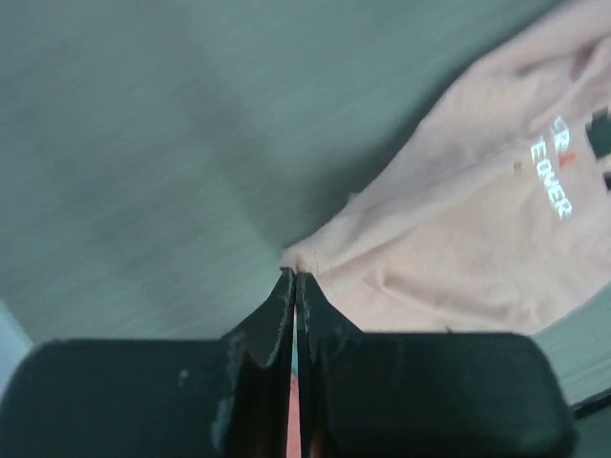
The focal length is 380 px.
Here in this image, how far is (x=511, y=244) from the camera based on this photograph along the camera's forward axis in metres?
0.353

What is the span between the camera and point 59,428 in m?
0.029

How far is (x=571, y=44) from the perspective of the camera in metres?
0.321

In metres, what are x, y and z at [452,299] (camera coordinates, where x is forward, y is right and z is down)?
(0.365, 0.142, 0.066)

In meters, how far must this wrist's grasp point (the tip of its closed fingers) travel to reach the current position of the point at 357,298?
0.220

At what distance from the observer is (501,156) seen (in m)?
0.332

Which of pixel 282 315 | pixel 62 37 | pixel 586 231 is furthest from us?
pixel 586 231

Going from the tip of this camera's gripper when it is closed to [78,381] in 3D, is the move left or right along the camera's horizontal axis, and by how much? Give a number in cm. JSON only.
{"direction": "left", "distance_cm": 1.6}

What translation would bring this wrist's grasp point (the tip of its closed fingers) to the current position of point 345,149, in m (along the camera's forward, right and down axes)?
(0.188, 0.038, -0.092)

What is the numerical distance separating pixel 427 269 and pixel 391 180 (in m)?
0.094

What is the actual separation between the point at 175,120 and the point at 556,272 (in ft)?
1.262

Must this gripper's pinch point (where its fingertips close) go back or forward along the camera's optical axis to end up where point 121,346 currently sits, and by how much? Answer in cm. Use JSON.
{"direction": "back", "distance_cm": 11.6}

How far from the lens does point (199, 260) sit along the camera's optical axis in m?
0.356

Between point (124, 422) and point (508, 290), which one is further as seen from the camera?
point (508, 290)

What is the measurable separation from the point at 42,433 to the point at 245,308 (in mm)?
344

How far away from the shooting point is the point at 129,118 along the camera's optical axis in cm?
33.1

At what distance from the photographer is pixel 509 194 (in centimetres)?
34.4

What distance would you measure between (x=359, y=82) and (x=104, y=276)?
298mm

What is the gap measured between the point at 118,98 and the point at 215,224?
139 millimetres

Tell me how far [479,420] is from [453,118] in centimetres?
34.0

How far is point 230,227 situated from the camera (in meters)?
0.350

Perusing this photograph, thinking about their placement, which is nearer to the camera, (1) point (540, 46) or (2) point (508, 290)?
(1) point (540, 46)

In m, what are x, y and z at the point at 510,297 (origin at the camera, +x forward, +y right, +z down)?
(0.364, 0.200, 0.065)

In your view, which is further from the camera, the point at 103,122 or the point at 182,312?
the point at 182,312

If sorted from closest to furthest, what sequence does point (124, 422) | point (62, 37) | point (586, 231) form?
1. point (124, 422)
2. point (62, 37)
3. point (586, 231)

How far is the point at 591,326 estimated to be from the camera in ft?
1.224

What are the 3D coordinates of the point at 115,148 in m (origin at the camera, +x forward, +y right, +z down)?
(0.336, -0.172, -0.075)
